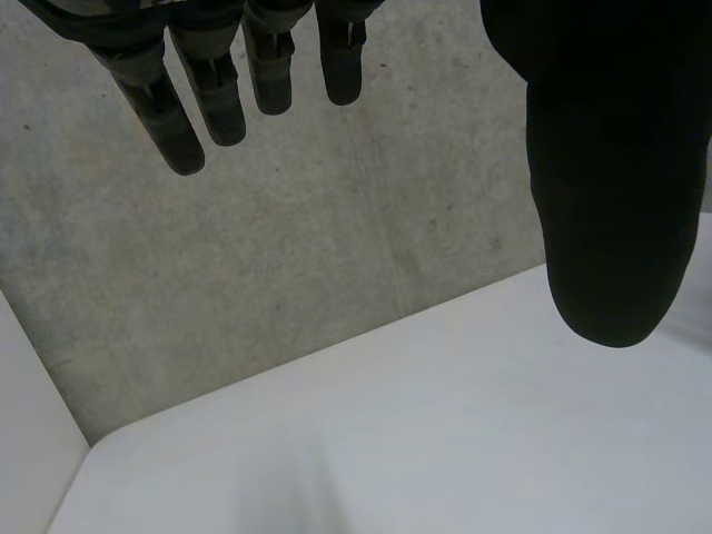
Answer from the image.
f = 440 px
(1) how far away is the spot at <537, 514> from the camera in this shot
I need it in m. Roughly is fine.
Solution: about 0.36 m
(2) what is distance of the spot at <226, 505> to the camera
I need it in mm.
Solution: about 476 mm
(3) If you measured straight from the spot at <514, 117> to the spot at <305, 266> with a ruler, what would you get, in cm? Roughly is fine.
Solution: about 46 cm
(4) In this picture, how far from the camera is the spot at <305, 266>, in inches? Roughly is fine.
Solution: about 29 in
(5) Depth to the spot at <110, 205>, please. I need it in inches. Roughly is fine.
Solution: about 25 in
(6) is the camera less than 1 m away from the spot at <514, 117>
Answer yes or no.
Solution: yes
